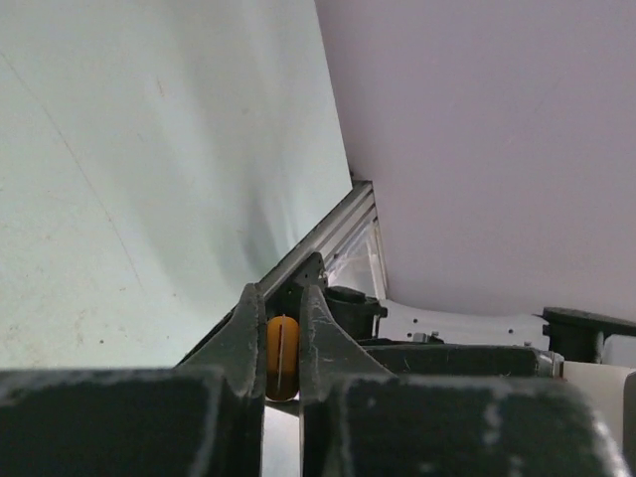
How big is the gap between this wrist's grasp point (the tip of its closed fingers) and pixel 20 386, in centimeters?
11.7

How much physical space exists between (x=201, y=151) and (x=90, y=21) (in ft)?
0.523

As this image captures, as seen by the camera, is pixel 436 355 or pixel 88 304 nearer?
pixel 436 355

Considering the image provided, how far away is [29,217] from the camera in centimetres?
31.9

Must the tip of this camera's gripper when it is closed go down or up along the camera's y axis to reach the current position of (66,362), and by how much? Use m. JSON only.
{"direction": "down", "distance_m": 0.089}

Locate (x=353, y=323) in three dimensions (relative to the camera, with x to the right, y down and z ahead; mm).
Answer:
(40, 98, 497)

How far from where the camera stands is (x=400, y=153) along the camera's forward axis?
0.753 meters

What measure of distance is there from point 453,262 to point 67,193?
0.671 m

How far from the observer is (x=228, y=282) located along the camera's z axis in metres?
0.518

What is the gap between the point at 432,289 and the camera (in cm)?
88.1

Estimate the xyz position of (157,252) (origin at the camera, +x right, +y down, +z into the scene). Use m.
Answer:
(-0.164, 0.015, 0.426)

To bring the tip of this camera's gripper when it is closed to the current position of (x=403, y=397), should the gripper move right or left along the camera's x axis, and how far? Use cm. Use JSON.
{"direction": "right", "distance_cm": 1.9}

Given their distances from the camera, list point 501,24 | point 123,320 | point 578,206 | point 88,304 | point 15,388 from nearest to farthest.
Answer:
1. point 15,388
2. point 88,304
3. point 123,320
4. point 501,24
5. point 578,206

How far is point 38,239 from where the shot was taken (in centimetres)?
32.7

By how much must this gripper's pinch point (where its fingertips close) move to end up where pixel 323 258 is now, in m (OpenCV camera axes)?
(0.019, 0.015, 0.548)

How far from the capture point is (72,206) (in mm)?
347

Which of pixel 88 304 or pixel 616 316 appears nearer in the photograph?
pixel 88 304

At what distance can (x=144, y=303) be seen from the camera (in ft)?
1.370

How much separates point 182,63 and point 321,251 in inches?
14.11

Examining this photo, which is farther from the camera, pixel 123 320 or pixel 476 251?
pixel 476 251

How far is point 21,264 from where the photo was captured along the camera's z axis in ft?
1.040

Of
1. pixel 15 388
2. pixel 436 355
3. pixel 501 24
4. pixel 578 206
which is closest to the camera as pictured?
pixel 15 388

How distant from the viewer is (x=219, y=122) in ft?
1.578

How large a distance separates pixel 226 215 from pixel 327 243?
23.7 cm

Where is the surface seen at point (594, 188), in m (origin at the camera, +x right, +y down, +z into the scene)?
(0.393, -0.071, 0.630)

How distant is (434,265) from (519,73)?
377 mm

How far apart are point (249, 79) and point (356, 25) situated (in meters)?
0.248
